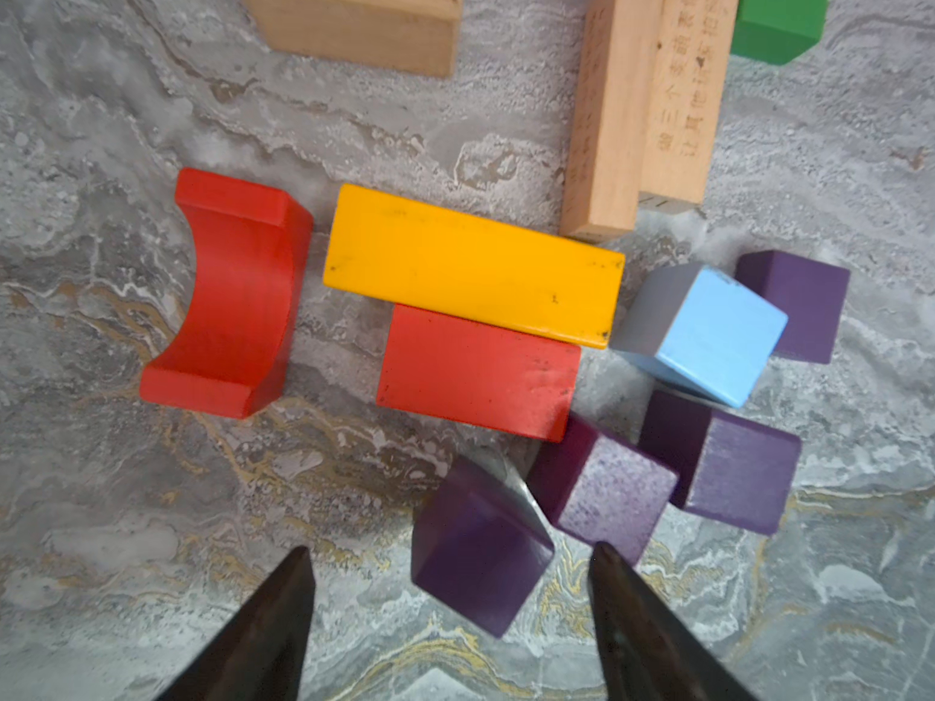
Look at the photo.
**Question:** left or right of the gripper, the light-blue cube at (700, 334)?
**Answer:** Right.

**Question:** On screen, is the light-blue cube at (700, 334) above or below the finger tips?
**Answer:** Above.

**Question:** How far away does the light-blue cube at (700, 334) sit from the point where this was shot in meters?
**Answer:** 0.115 m.

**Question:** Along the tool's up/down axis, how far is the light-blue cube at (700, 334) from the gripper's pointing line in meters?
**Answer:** 0.035 m up.

